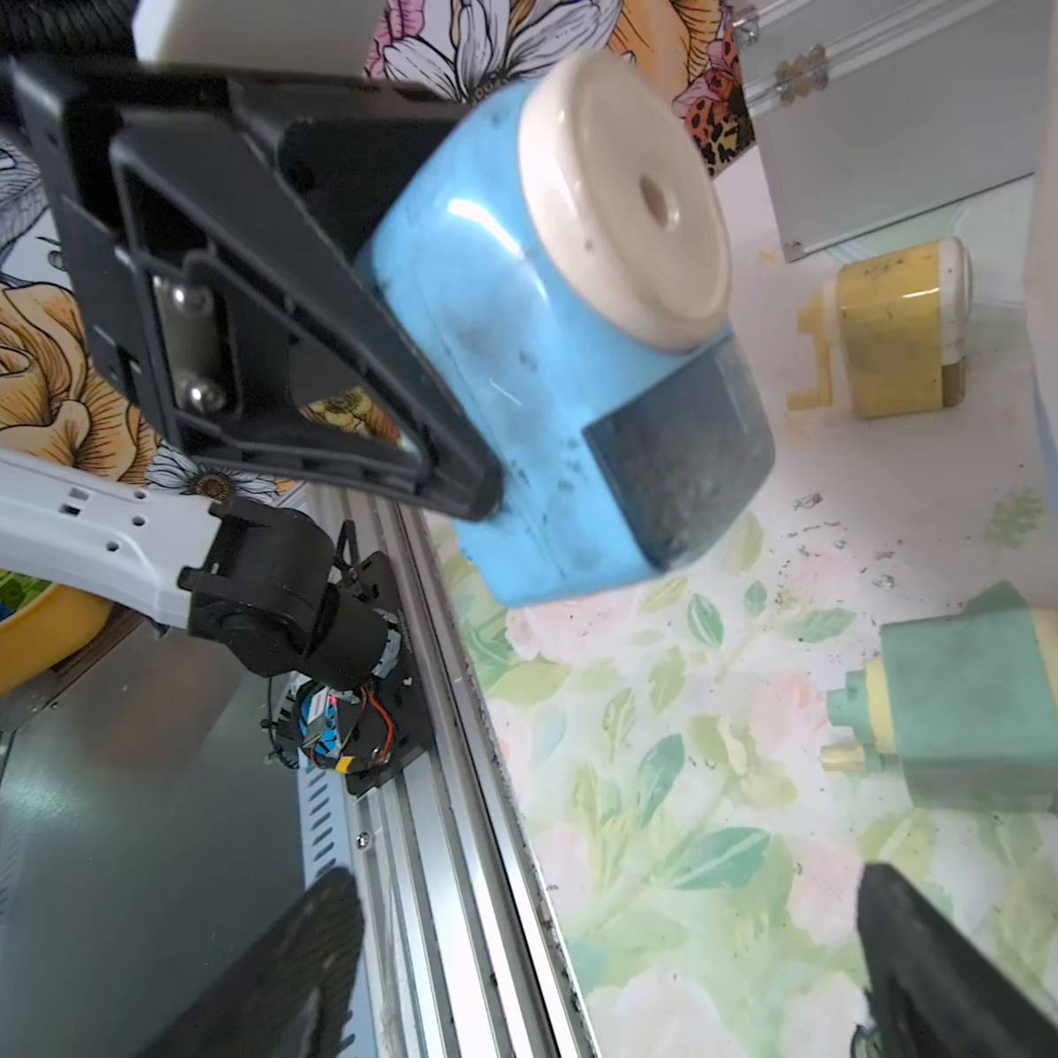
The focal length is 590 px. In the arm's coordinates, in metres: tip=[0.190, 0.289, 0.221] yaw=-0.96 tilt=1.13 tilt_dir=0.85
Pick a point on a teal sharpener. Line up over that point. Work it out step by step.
Teal sharpener: at (986, 705)
Where the gripper would land: (833, 962)
Error right in the image ≈ 0.076 m
Error up in the image ≈ 0.065 m
Image right, in the arm's axes = (cos(yaw), sin(yaw)) = (cos(-0.96), sin(-0.96)) = (0.574, -0.819)
Image up, in the arm's axes = (-sin(yaw), cos(yaw)) = (0.819, 0.574)
Move = error right · image right + error up · image up = 0.076 · (0.574, -0.819) + 0.065 · (0.819, 0.574) = (0.097, -0.025) m
Target = tip + move = (0.190, 0.289) + (0.097, -0.025) = (0.287, 0.264) m
Distance to move = √(0.097² + (-0.025)²) = 0.100 m
Lined up already (within 0.02 m)? 0.100 ≥ 0.02, so no
